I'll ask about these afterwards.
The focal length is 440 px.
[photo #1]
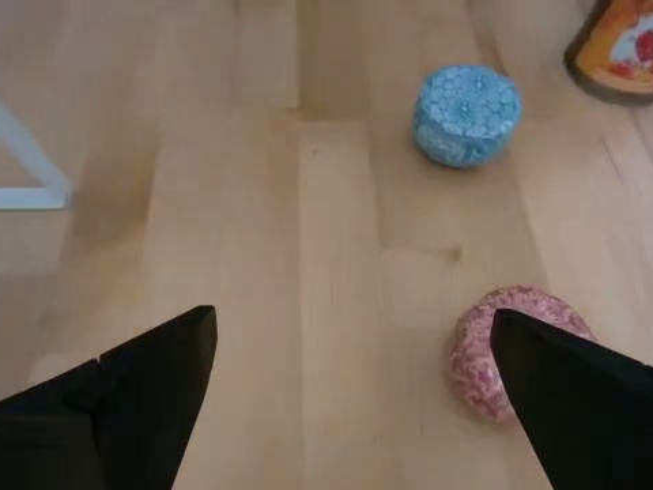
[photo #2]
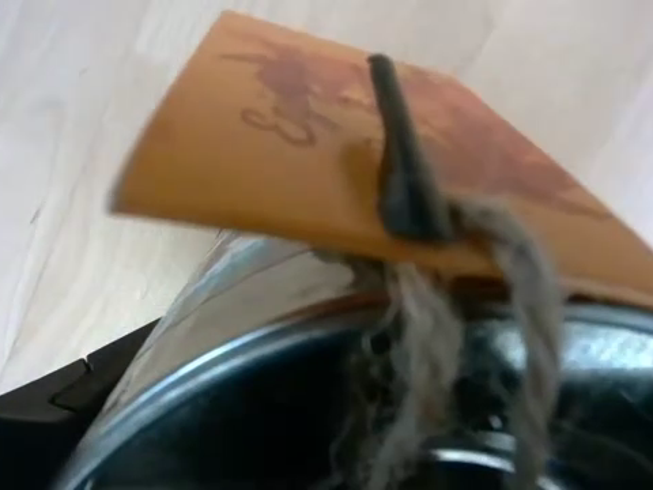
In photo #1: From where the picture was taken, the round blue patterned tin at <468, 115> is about 265 mm away.
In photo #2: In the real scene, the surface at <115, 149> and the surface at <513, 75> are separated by 128 mm, point to point.
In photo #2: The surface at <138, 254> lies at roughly 147 mm from the camera.
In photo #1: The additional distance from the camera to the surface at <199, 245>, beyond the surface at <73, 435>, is 208 mm.
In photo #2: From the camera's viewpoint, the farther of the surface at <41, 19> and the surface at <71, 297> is the surface at <71, 297>.
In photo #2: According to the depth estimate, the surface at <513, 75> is 140 mm from the camera.
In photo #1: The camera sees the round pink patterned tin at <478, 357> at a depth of 197 mm.
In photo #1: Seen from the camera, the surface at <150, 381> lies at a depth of 73 mm.
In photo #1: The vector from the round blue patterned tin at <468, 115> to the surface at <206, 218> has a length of 170 mm.
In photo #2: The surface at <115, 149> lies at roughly 138 mm from the camera.
